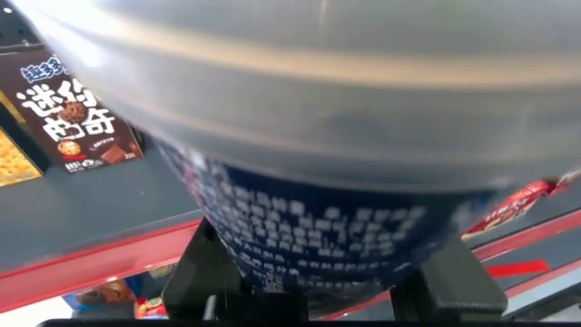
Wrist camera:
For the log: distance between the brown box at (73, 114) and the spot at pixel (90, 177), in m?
0.080 m.
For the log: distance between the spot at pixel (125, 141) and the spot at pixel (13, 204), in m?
0.134 m.
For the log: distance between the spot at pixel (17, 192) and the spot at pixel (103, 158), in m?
0.097 m.
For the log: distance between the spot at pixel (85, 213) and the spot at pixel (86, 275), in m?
0.065 m.
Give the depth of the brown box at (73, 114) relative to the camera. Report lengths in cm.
30.7 cm.
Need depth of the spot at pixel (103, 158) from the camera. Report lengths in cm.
35.2 cm.
